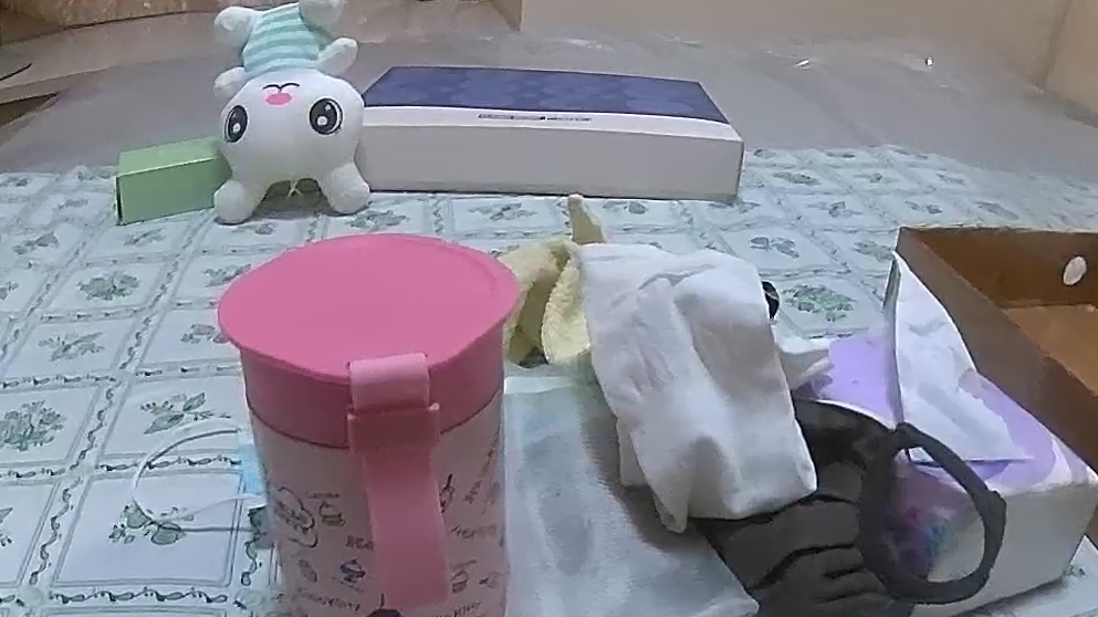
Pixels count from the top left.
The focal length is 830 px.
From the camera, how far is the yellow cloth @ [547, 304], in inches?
About 17 inches.
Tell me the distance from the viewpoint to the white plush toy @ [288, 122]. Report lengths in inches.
22 inches or so.
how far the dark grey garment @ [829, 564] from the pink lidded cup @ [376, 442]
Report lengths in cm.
I get 17 centimeters.
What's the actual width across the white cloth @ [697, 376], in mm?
Probably around 69 millimeters.
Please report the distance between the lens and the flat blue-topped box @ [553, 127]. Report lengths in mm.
The camera is 653 millimeters from the flat blue-topped box @ [553, 127].
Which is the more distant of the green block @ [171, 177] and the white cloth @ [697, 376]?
I'd go with the green block.
